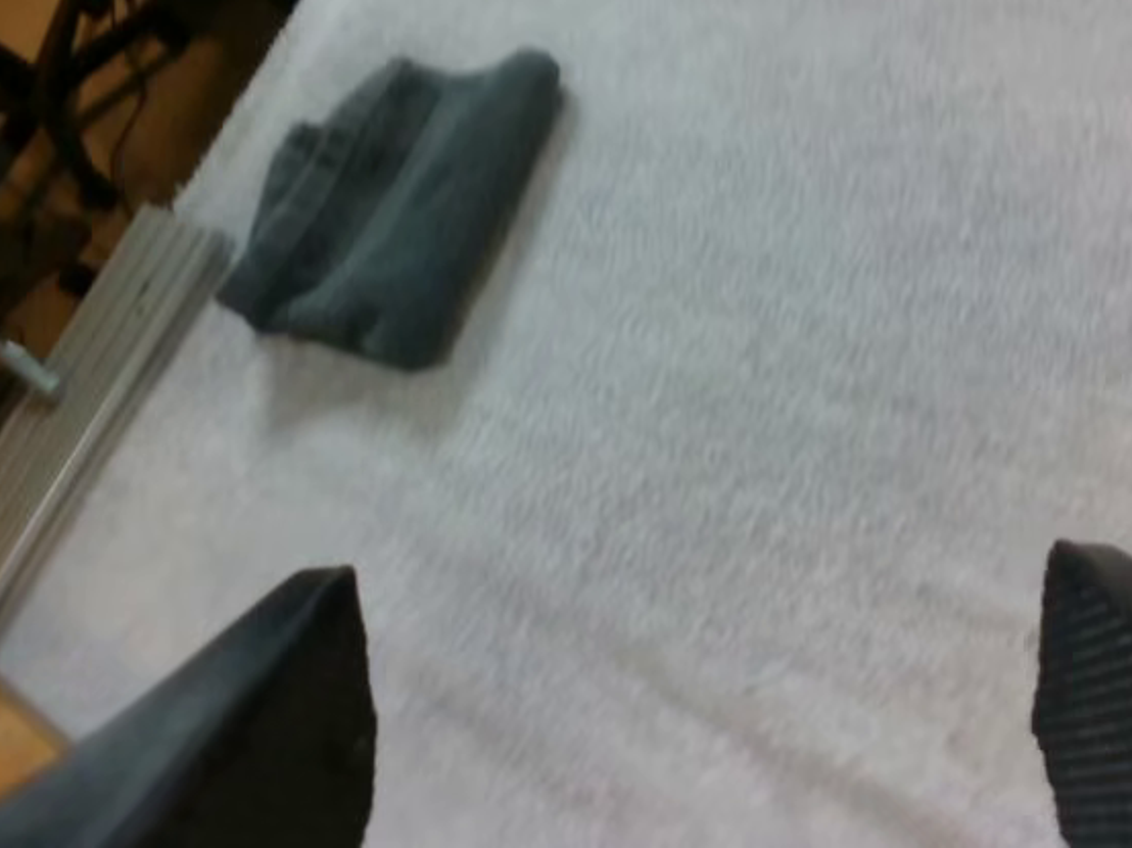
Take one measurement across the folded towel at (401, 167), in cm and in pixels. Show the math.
Real span ≈ 15.5 cm
Edges: (320, 342), (445, 73)
Span in pixels = √((445 - 320)² + (342 - 73)²) = 297 px
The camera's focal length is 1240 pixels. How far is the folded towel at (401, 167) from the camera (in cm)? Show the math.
Depth = focal length · real span / span in pixels = 1240 · 15.5 / 297 = 64.7 cm
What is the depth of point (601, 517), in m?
0.489
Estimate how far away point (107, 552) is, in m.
0.630
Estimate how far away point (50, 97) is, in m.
2.020
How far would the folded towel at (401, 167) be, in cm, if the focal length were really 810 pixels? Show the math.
Depth = focal length · real span / span in pixels = 810 · 15.5 / 297 = 42.3 cm
